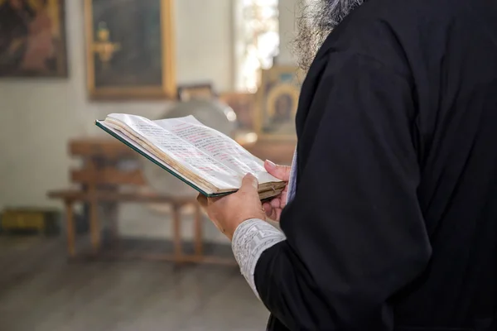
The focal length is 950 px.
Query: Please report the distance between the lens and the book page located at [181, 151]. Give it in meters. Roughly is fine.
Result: 1.8 metres
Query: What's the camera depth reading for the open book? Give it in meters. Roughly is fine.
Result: 1.9 metres
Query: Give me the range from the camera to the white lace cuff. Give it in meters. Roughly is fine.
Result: 1.7 metres
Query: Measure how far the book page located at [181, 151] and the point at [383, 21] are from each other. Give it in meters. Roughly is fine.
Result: 0.5 metres
